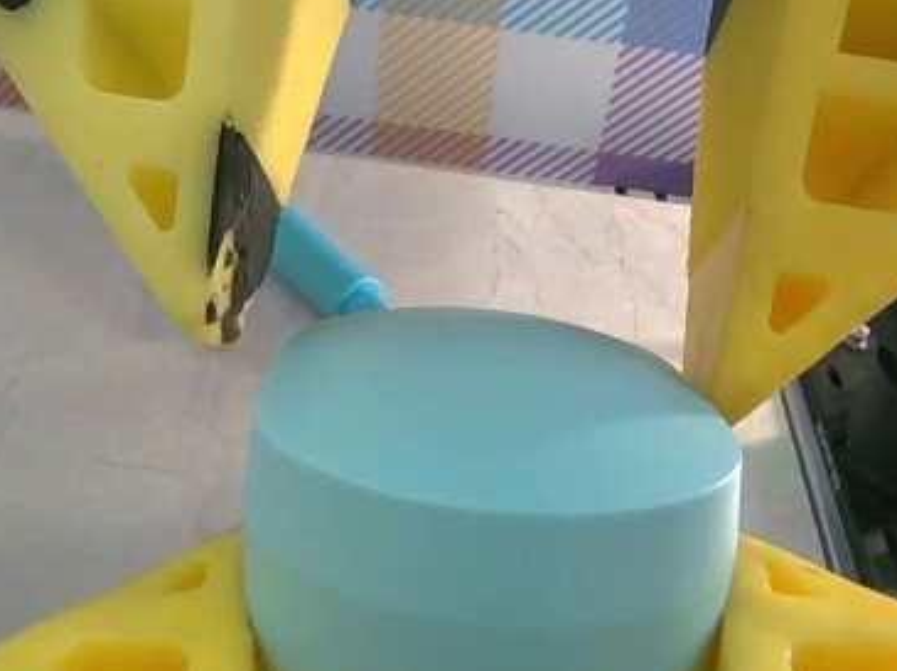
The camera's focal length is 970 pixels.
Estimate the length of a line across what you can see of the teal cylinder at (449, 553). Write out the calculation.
Real span ≈ 3.6 cm
Edge pixels: (243, 543), (732, 569)
Span in pixels = √((732 - 243)² + (569 - 543)²) = 490 px
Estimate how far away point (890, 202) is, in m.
0.088
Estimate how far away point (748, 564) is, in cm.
7.9
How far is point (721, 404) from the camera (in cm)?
8.8
